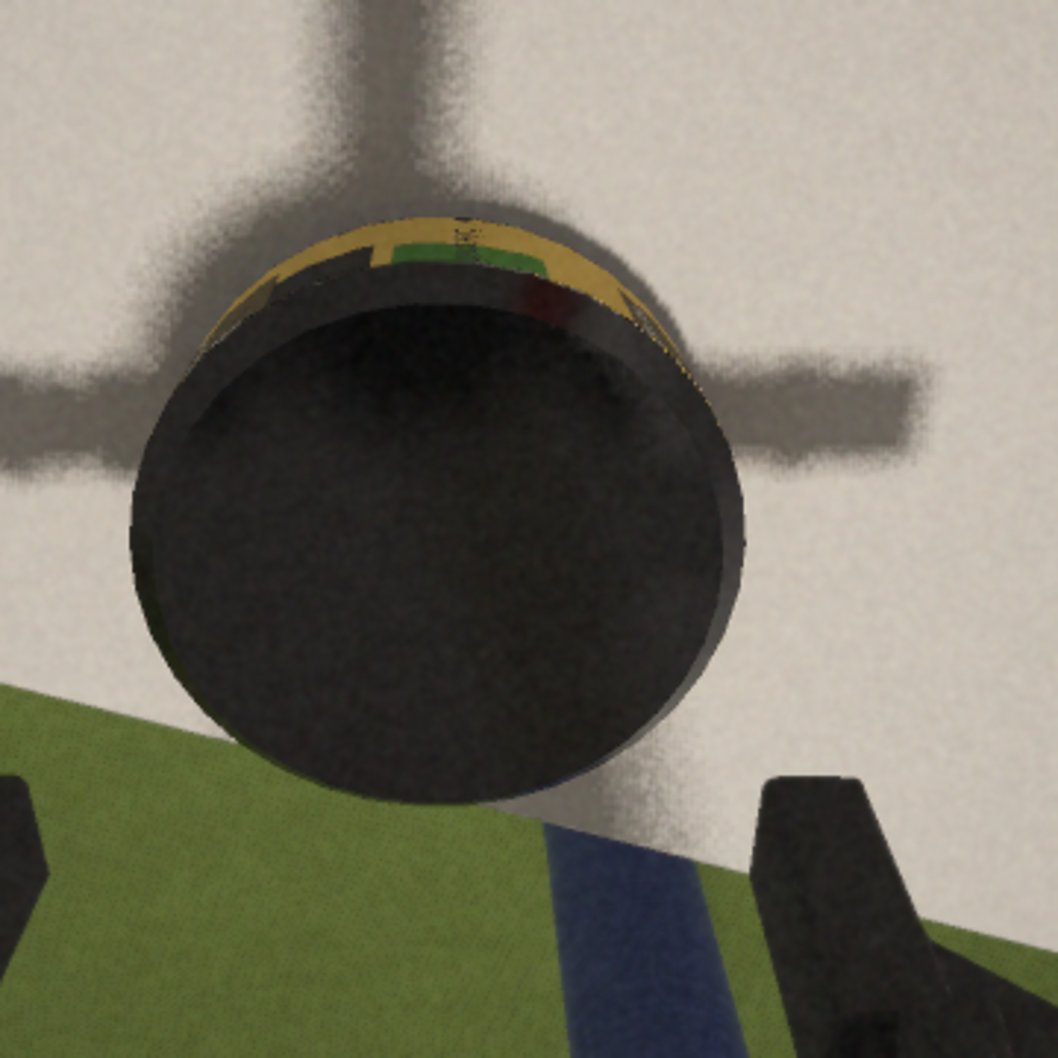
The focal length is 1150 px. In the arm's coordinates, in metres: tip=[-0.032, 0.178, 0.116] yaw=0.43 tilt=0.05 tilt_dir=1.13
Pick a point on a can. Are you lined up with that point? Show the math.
Can: at (436, 515)
Where the gripper would land: (412, 545)
Gap right in the picture: about 0.003 m
Gap up in the picture: about 0.005 m
Picture right, in the arm's axes = (cos(yaw), sin(yaw)) = (cos(0.43), sin(0.43)) = (0.909, 0.417)
Picture up, in the arm's axes = (-sin(yaw), cos(yaw)) = (-0.417, 0.909)
Move = gap right * picture right + gap up * picture up = 0.003 * (0.909, 0.417) + 0.005 * (-0.417, 0.909) = (0.001, 0.006) m
Target = tip + move = (-0.032, 0.178) + (0.001, 0.006) = (-0.031, 0.184) m
Distance to move = sqrt(0.001^2 + 0.006^2) = 0.006 m
Lined up (within 0.02 m)? 0.006 < 0.02, so yes
